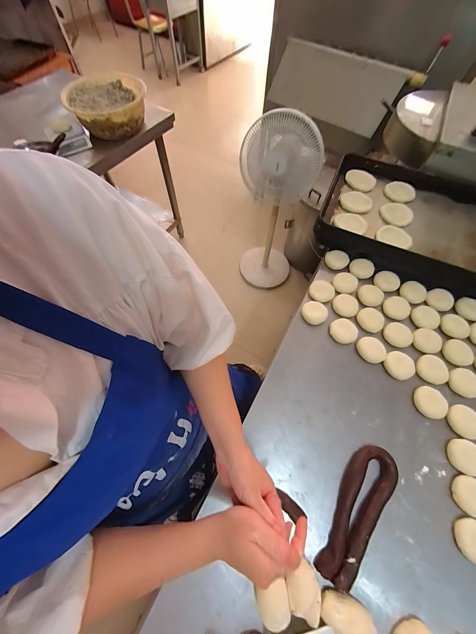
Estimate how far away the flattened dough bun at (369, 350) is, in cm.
58.3
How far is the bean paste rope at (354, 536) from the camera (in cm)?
44.3
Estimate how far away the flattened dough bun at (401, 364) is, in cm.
56.8
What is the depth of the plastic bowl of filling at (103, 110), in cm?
103.0
